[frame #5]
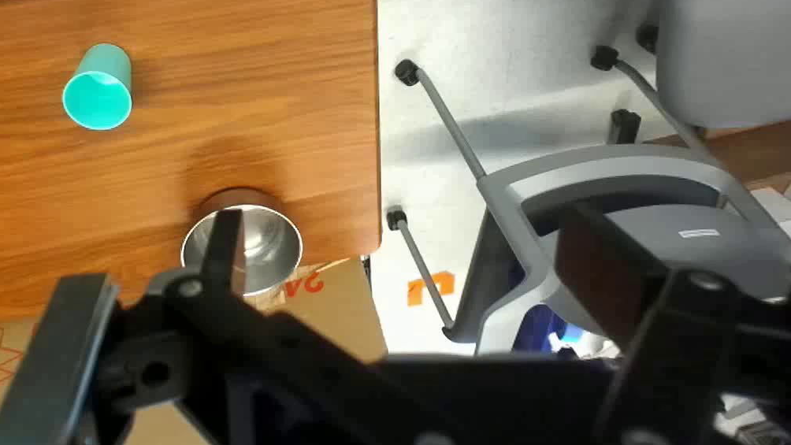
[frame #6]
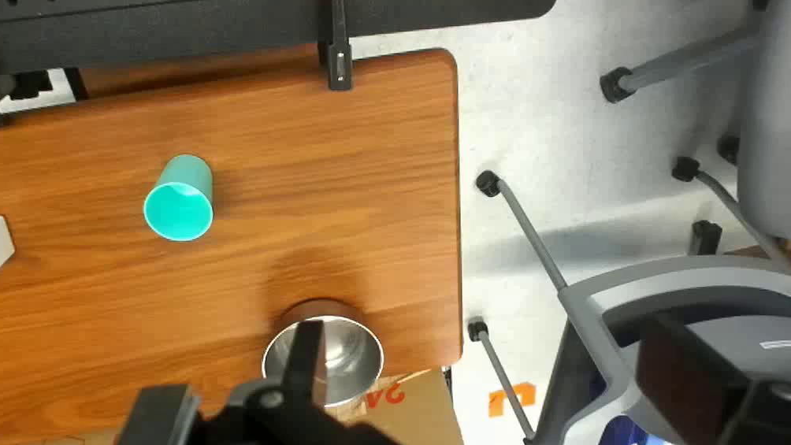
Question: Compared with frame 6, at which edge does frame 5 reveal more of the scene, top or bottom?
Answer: bottom

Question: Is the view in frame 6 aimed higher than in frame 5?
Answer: yes

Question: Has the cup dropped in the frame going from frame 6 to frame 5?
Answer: no

